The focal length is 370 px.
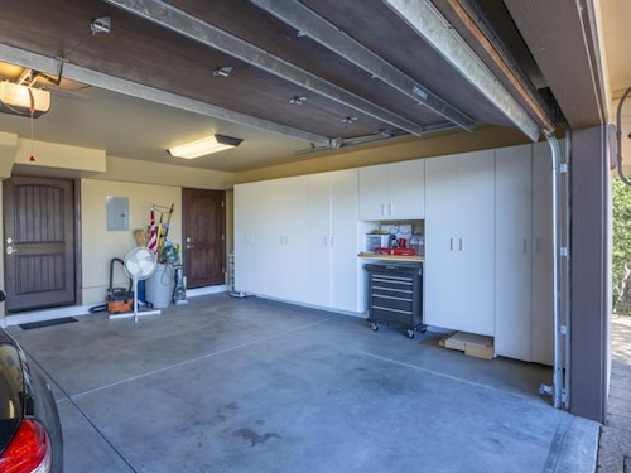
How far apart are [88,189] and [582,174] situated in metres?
6.59

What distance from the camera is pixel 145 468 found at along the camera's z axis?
2090 millimetres

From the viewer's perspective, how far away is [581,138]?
2711 millimetres

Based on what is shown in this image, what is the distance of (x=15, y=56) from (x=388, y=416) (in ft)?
10.8

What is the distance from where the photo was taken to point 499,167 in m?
3.85

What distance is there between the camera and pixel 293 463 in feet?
7.08

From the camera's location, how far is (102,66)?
2.28m

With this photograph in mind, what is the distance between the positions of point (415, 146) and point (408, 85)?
8.49ft

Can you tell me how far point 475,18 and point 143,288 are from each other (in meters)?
6.32

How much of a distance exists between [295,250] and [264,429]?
3.64 m

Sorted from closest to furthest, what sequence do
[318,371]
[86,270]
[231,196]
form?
[318,371]
[86,270]
[231,196]

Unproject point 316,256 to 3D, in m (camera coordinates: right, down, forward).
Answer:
(0.00, 0.31, 5.69)

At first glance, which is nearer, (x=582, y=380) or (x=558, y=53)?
(x=558, y=53)

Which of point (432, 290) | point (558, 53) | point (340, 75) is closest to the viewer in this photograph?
point (558, 53)

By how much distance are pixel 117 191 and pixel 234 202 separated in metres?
2.11

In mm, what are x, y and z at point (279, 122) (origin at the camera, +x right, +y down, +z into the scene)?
(-366, -1140, 3683)

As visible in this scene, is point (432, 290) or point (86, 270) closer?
point (432, 290)

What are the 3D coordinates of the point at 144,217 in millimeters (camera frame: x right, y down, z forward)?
(-3176, -349, 6720)

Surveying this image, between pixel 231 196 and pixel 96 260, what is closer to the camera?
pixel 96 260

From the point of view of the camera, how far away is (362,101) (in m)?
2.99

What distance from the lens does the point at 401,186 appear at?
4.71 metres

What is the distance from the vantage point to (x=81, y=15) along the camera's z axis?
181 cm

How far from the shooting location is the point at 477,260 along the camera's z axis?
4032 mm
